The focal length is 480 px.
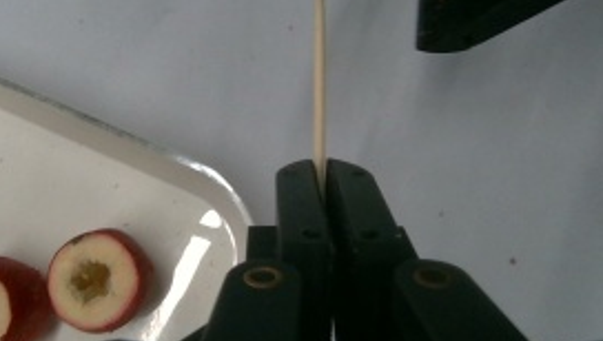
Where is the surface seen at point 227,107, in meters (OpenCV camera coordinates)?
(-0.025, -0.021, 0.160)

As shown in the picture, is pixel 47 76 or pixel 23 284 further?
pixel 47 76

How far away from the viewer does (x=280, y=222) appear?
3.20 inches

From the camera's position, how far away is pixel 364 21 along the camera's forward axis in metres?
0.164

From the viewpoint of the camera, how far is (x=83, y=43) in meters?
0.165

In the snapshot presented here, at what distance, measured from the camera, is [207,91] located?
0.530ft

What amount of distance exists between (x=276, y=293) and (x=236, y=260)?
85mm

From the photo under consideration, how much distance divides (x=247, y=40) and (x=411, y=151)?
6.6 cm

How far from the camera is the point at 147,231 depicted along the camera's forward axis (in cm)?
15.1

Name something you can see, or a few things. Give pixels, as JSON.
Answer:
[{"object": "thin wooden skewer", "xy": [320, 29]}]

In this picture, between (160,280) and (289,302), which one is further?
(160,280)

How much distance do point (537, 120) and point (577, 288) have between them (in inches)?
2.07

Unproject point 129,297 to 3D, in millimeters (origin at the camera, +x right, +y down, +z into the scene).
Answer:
(-48, 35, 130)

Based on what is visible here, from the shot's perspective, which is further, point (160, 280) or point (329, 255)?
point (160, 280)

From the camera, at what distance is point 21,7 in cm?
16.8

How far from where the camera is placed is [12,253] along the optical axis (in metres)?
0.150

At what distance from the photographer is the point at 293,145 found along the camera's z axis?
0.518 ft

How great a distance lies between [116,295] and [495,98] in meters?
0.131
